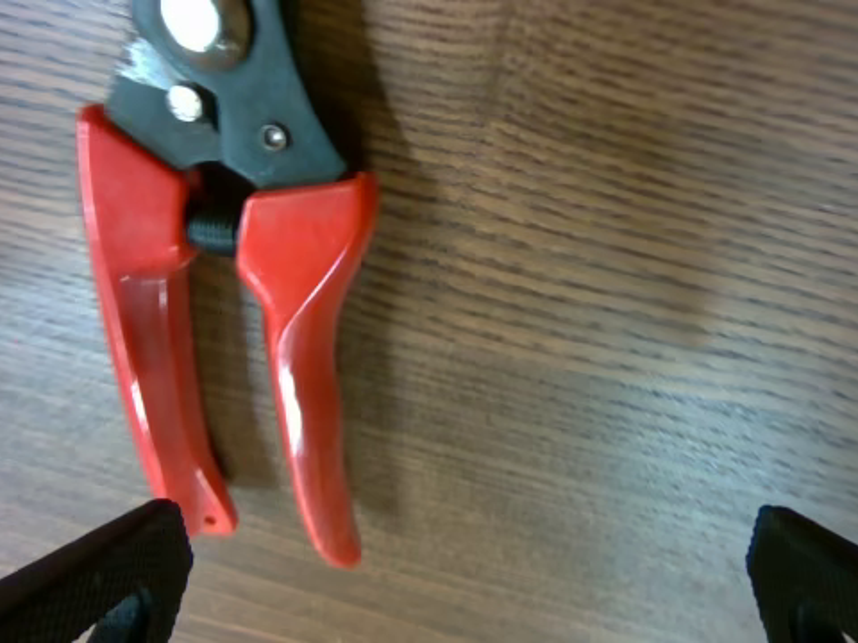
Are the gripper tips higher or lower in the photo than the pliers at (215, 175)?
Lower.

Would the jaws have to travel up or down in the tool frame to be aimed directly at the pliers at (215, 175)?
Up.

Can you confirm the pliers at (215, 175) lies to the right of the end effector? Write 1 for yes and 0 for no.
0

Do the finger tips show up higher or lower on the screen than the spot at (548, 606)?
Higher.

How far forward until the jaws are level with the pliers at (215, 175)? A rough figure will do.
0.03 m.

